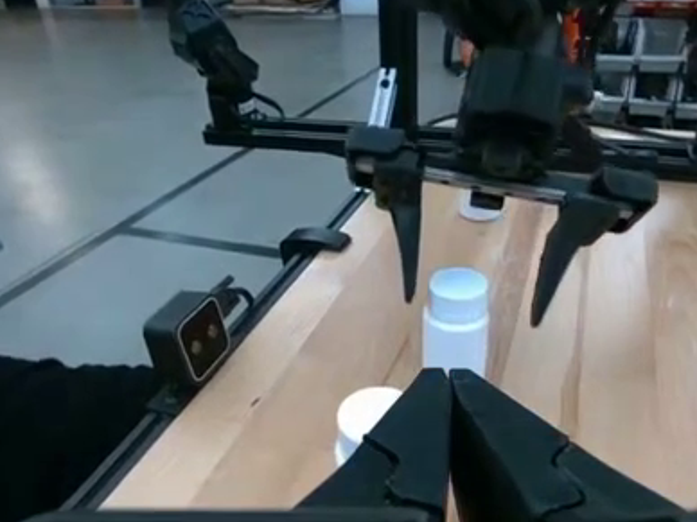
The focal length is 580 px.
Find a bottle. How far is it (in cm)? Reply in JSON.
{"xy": [453, 313], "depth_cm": 33.0}
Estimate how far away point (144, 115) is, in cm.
373.1
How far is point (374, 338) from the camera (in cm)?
40.9
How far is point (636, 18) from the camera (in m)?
2.06
